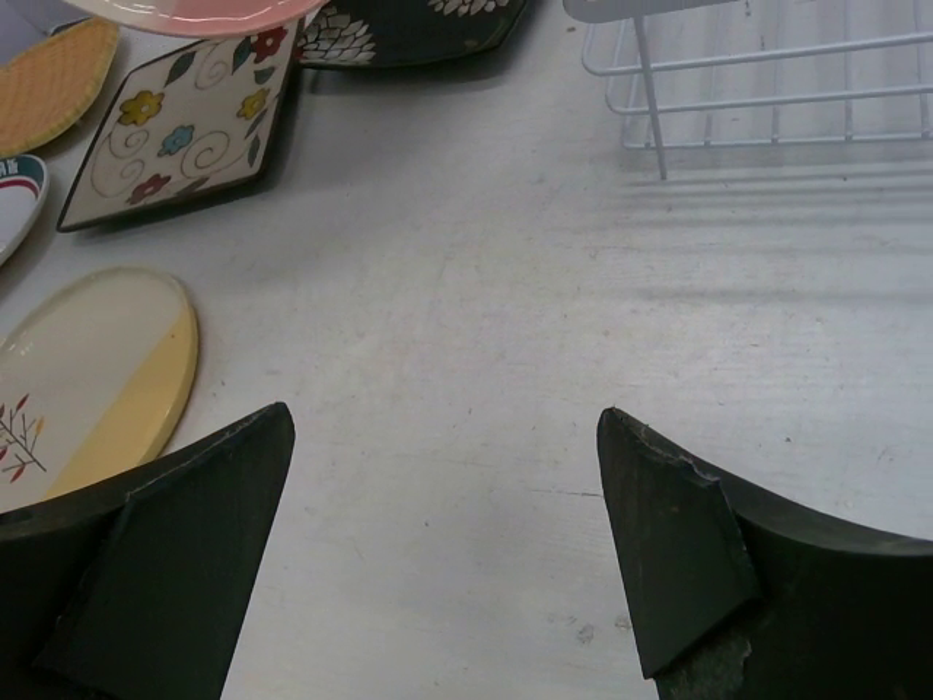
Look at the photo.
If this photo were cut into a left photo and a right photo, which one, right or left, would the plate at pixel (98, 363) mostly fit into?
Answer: left
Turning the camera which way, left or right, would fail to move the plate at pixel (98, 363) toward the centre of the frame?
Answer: right
